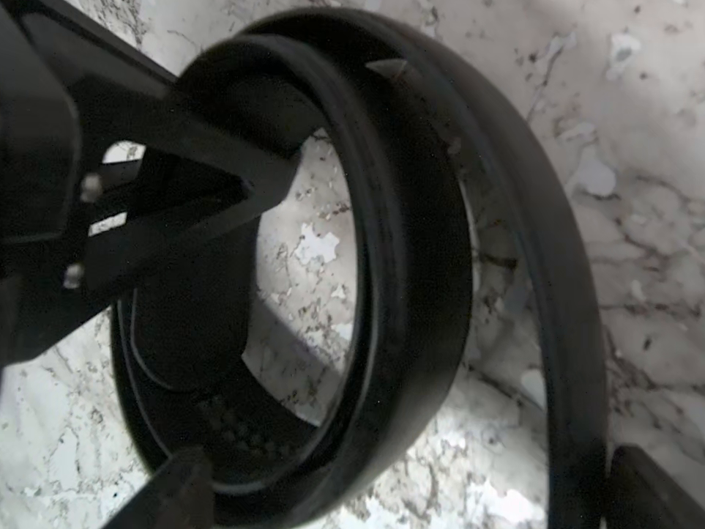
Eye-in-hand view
less depth (the spot at <56, 376> vs the spot at <704, 448>) - the spot at <704, 448>
additional distance the spot at <193, 336> beyond the spot at <684, 119> - 6.3 cm
distance from the spot at <631, 245> to the spot at <648, 259> - 0.4 cm
the spot at <631, 245> camera depth - 10.3 cm
